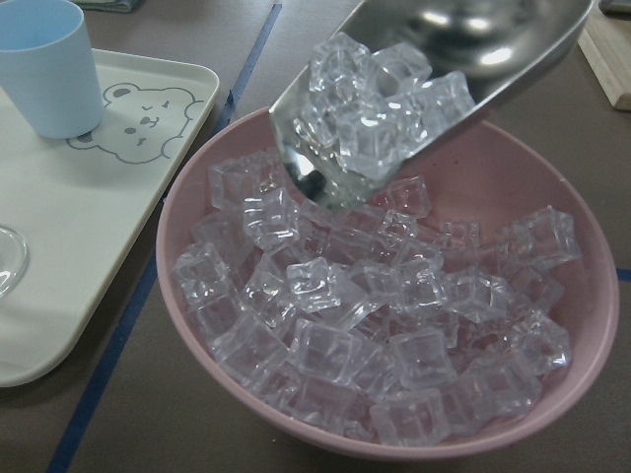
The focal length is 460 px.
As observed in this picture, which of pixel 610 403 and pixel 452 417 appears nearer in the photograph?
pixel 452 417

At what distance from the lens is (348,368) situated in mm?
192

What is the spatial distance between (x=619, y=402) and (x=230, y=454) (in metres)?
0.22

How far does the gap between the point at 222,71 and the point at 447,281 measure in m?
0.32

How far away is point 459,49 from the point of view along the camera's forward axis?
0.630 feet

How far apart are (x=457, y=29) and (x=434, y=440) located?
170mm

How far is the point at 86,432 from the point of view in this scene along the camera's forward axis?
236 mm

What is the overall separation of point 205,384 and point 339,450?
0.401ft

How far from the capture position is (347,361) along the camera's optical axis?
0.19 meters

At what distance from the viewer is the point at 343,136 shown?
17.8 cm

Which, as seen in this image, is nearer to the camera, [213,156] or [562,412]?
[562,412]

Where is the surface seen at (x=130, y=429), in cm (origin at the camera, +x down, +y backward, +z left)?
(9.9, -23.8, 9.6)

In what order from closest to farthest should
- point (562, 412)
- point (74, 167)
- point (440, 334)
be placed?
point (562, 412) < point (440, 334) < point (74, 167)

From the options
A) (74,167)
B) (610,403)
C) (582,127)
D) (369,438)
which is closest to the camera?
(369,438)

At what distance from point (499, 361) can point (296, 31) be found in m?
0.42

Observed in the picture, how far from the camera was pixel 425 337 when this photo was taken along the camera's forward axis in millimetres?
207

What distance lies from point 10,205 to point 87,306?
121 millimetres

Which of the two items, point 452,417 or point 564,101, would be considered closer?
point 452,417

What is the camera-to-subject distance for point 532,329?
20.4 centimetres

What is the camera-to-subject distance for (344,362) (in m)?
0.19

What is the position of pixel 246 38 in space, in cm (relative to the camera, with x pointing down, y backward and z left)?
(-21.0, -48.1, 7.2)

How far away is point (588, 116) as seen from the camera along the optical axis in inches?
16.87

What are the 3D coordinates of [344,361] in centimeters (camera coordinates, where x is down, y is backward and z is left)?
(5.1, -19.3, -1.2)
